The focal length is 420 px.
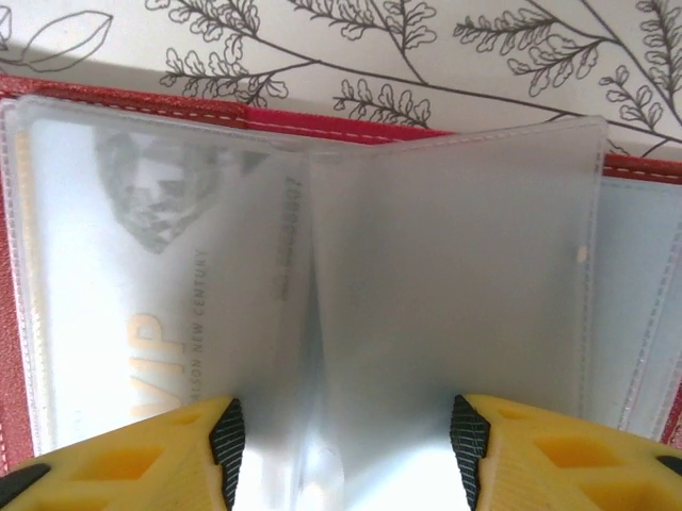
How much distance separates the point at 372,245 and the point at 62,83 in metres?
0.070

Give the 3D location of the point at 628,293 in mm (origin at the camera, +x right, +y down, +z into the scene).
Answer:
(57, 8, 83)

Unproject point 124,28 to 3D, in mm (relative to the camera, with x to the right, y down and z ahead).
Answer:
(-42, -44, 79)

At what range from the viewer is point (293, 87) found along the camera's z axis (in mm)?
80

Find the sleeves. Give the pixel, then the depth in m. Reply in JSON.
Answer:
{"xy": [341, 448], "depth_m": 0.093}

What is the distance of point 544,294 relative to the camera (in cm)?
8.2

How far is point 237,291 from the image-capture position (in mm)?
84

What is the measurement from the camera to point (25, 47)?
0.081m

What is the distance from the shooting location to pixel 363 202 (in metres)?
0.078

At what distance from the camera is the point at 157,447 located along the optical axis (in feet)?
0.229

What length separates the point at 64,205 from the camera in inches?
3.15

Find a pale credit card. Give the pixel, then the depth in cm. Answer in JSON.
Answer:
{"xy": [140, 277], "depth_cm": 8.4}

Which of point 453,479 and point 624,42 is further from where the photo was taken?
point 453,479

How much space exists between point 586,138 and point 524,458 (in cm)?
5.9

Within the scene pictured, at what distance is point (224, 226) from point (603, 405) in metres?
0.089

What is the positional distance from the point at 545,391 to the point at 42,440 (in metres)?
0.116

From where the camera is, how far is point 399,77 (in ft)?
0.258
